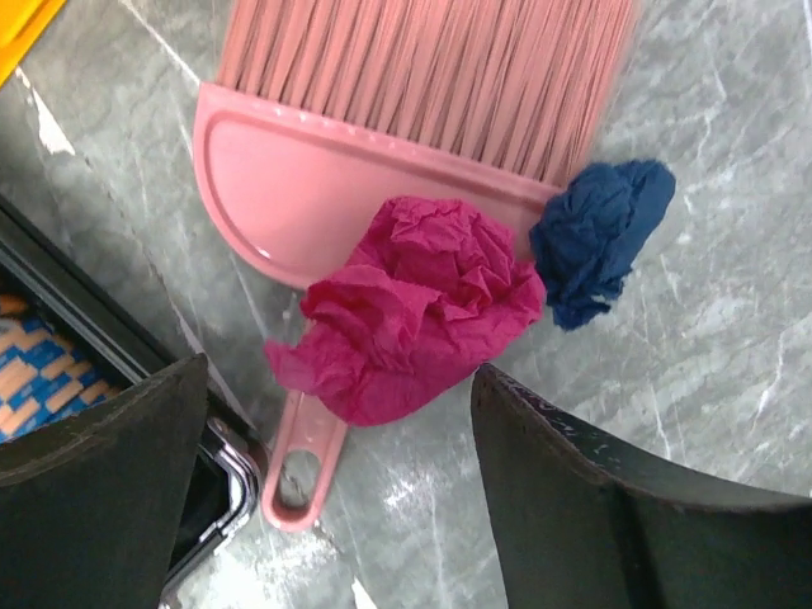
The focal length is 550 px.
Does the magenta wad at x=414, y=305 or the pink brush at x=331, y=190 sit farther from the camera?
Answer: The pink brush
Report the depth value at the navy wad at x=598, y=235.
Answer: 15.4 cm
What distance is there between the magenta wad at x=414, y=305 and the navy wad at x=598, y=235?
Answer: 5.9 cm
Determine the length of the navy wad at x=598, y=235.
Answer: 5.4 cm
